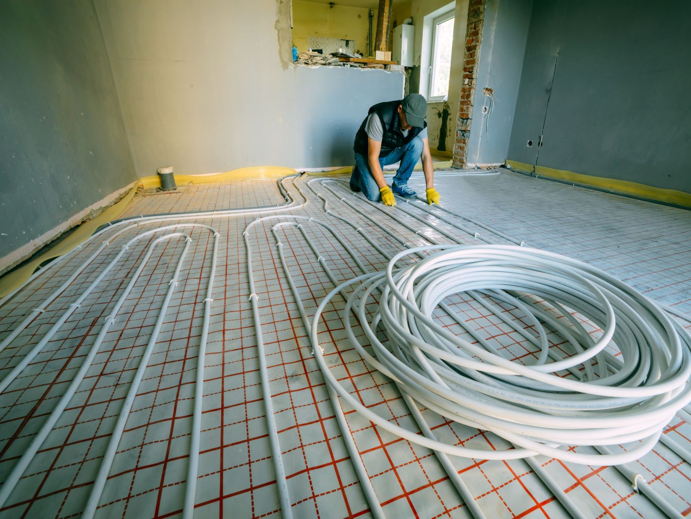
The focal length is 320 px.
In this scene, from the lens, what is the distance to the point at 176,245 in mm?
2239

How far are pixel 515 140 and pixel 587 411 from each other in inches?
198

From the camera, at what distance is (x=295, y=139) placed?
171 inches

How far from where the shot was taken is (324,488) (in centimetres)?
80

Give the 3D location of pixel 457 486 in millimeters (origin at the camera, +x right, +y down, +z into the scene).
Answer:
(278, 558, 784)

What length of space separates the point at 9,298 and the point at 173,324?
3.05 feet

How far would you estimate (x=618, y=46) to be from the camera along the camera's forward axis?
3.43 m

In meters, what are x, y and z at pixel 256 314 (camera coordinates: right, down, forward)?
(-0.38, 0.24, 1.45)

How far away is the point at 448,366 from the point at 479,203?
8.20 ft

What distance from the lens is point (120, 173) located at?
135 inches

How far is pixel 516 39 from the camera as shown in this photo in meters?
4.47

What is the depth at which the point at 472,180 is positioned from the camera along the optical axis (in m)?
4.21

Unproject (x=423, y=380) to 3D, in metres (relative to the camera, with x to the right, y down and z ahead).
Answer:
(0.23, 0.35, 0.92)

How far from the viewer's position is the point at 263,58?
3.89 metres

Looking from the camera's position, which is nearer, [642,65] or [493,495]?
[493,495]

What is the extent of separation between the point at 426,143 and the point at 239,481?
121 inches

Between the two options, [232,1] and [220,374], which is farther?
[232,1]

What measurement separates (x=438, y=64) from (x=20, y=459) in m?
8.01

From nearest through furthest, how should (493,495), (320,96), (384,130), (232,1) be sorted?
(493,495) → (384,130) → (232,1) → (320,96)

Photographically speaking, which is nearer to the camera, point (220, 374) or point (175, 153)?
point (220, 374)

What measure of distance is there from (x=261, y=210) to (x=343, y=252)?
113 centimetres

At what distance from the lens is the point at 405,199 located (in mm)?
3243

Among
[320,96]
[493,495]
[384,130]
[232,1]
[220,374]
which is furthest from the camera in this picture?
[320,96]
